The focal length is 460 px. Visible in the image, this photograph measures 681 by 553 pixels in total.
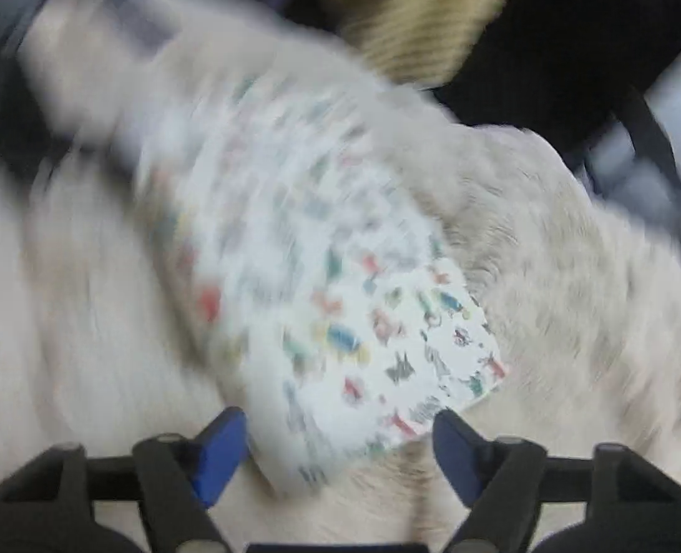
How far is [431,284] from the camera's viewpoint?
26.8cm

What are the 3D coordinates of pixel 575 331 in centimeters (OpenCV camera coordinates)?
(20.5, 4.5, 36.6)

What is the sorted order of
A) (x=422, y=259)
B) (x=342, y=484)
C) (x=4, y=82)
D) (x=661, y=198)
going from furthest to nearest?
(x=661, y=198) > (x=422, y=259) > (x=342, y=484) > (x=4, y=82)

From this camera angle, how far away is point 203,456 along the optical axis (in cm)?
9.1

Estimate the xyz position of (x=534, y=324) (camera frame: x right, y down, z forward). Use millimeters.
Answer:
(154, 36, 344)

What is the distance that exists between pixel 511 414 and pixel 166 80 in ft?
1.08

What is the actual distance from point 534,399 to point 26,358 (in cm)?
30.7

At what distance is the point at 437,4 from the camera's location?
0.97 m

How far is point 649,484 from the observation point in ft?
0.21

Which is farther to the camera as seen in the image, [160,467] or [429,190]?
[429,190]

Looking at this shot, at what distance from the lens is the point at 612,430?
31.9cm

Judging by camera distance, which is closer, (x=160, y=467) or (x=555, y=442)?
(x=160, y=467)

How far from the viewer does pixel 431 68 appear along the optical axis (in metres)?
1.05

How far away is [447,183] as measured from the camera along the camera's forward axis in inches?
15.48

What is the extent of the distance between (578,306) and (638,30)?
1.60 metres

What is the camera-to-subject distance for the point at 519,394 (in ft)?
0.97

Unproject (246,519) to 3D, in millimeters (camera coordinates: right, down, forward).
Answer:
(-36, 91, 156)

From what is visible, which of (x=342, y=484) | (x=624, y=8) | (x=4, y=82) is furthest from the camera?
(x=624, y=8)

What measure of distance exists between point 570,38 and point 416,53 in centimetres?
65.0

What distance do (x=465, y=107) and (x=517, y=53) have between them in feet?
0.85

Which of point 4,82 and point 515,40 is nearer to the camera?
point 4,82

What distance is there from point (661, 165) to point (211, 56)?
1.30 m

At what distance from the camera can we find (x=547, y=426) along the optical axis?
0.29 m
